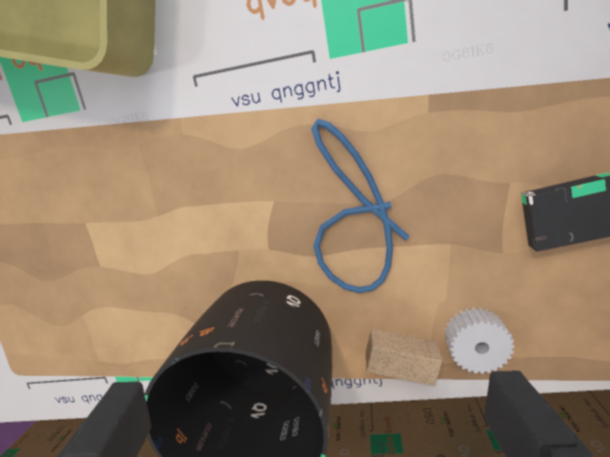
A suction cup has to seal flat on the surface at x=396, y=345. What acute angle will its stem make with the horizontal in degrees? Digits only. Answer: 0
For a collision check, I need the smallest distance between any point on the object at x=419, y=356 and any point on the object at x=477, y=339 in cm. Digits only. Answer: 0.8
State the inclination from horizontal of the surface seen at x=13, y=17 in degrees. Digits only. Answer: 0
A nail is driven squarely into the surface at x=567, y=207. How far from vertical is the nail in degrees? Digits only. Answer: 0
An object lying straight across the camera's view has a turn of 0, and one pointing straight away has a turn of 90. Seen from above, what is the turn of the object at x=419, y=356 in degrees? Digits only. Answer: 9
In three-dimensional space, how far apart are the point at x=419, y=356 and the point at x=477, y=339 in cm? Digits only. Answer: 4.9
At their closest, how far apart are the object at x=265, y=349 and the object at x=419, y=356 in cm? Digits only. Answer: 3.0
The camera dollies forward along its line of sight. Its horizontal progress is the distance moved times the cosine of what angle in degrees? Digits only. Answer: 71
